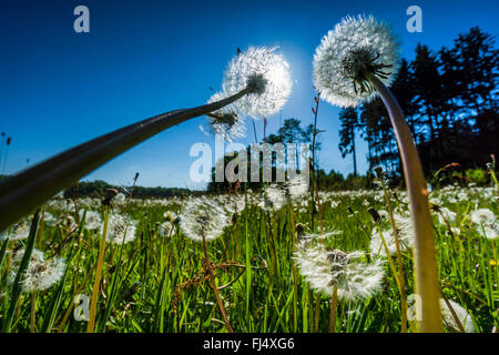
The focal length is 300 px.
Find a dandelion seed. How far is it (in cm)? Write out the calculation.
Location: (354, 60)
Edges: (324, 99), (384, 23)
Size in pixels = √((384 − 324)² + (99 − 23)²) = 97 px
Real size ≈ 4.3 cm
Distance from the camera = focal length × real size ÷ size in pixels = 300 × 4.3 ÷ 97 = 13.3 cm
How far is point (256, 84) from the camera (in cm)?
14.8
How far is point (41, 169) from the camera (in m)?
0.04
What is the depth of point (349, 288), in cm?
11.5
